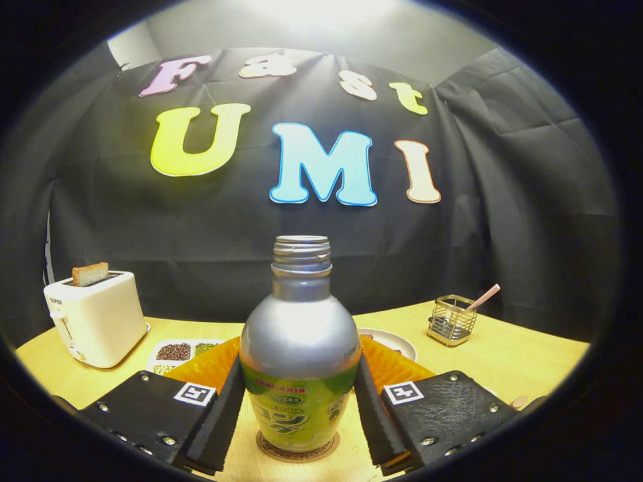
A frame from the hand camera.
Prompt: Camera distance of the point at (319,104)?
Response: About 0.614 metres from the camera.

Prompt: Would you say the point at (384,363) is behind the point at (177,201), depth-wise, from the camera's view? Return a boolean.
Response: false

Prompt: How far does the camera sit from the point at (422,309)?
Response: Roughly 0.584 metres.

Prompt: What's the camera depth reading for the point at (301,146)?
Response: Close to 0.588 metres.

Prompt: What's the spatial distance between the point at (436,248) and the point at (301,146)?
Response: roughly 0.614 metres

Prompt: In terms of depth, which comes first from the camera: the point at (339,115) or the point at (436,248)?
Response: Pretty sure it's the point at (339,115).

